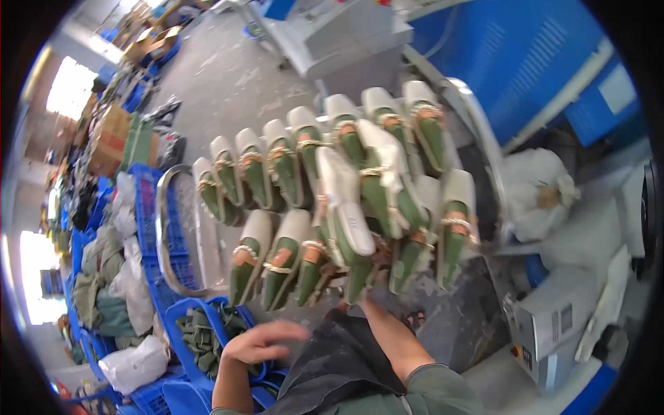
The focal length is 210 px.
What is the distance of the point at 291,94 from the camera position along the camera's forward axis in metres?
1.327

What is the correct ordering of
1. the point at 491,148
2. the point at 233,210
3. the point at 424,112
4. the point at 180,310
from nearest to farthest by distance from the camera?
the point at 491,148 → the point at 424,112 → the point at 233,210 → the point at 180,310

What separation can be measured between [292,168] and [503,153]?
91.9 cm

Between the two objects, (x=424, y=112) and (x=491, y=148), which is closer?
(x=491, y=148)

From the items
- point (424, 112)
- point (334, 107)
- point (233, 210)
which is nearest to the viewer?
point (424, 112)

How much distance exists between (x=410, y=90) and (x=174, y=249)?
1766 mm

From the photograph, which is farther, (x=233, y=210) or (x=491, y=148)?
(x=233, y=210)

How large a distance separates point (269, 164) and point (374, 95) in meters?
0.311

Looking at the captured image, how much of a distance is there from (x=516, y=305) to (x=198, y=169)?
1181mm

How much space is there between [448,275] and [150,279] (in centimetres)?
161.3

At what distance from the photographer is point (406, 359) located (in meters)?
0.342

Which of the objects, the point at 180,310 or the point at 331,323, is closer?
the point at 331,323

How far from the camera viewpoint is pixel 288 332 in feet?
1.011

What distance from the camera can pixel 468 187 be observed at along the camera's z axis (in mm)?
397

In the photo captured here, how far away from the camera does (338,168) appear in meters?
0.387

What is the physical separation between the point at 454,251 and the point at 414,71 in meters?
1.424

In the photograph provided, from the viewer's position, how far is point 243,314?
1054mm

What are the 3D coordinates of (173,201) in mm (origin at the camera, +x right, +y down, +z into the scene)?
(-1396, -116, 1505)

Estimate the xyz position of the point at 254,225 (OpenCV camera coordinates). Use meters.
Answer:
(-0.196, 0.027, 0.515)

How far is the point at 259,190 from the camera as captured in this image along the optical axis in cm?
48.5

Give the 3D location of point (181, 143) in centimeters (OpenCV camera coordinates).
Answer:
(-135.4, -63.7, 149.8)

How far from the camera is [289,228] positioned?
0.489 meters

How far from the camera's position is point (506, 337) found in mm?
825
